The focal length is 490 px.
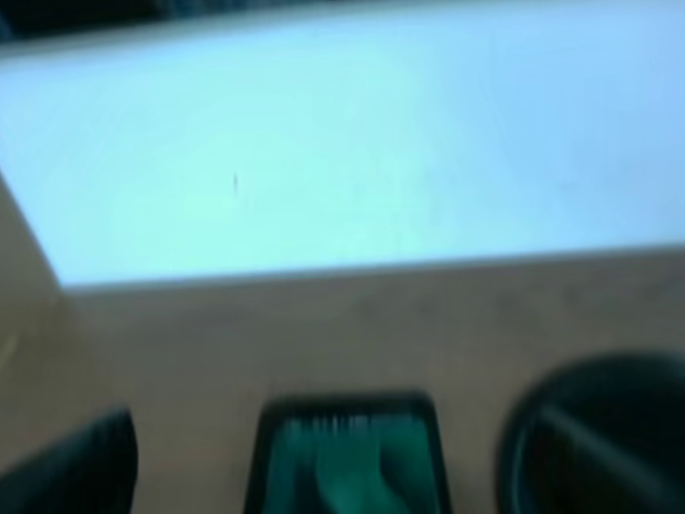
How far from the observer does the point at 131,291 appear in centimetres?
80.8

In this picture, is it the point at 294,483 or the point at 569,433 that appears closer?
the point at 569,433

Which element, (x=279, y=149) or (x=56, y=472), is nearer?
(x=56, y=472)

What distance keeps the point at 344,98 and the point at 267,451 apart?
439mm

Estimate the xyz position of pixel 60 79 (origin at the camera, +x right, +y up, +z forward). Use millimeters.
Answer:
(-374, 236, 637)

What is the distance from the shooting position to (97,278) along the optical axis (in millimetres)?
823

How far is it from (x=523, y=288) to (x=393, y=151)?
269 millimetres

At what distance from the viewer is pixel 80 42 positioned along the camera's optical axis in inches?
24.60

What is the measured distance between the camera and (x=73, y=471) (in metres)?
0.073

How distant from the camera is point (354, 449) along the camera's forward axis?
1.694 ft

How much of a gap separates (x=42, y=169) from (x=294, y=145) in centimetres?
38.0

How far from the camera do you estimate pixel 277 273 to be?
0.800 m

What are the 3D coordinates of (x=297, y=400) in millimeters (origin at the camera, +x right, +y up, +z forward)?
(-54, -170, 577)

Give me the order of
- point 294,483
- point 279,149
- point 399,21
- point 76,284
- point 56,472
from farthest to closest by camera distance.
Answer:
point 76,284
point 279,149
point 399,21
point 294,483
point 56,472

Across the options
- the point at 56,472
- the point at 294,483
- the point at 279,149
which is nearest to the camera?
the point at 56,472

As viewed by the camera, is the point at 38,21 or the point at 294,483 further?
the point at 38,21

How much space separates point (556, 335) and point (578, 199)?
0.688 ft

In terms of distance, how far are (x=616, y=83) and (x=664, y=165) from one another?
144 mm

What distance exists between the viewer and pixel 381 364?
61.8 cm

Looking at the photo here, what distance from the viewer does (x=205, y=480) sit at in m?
0.510

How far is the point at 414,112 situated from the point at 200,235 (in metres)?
0.375

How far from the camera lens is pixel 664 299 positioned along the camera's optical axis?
2.145ft

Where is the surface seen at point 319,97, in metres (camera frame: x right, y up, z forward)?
(-0.030, 0.208, 0.638)
